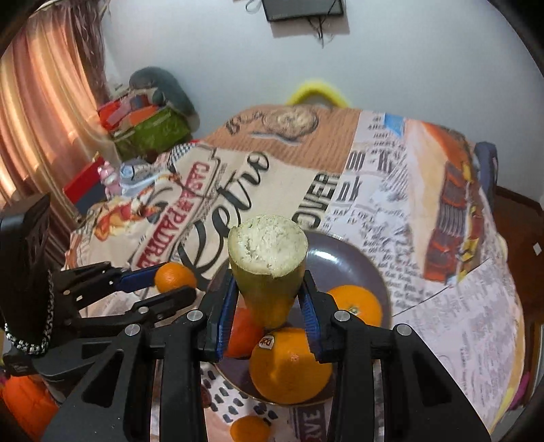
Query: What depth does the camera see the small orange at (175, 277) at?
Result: Roughly 155 millimetres.
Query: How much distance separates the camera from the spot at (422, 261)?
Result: Around 201 millimetres.
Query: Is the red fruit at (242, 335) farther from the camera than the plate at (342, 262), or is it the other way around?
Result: The plate, I'd say.
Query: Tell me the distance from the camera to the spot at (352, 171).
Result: Somewhere near 328 millimetres.
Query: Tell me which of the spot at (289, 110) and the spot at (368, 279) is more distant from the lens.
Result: The spot at (289, 110) is deeper.
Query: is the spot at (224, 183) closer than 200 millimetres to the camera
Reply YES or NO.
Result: NO
